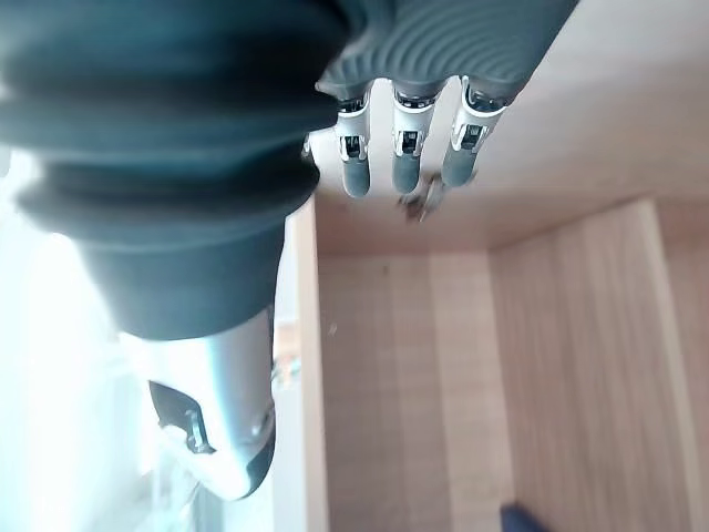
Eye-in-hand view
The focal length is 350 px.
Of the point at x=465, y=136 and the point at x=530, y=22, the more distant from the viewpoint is the point at x=465, y=136.
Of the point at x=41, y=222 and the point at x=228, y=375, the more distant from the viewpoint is the point at x=228, y=375.
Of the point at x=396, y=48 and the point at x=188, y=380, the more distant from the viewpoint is the point at x=188, y=380.
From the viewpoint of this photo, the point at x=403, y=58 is 82mm away.
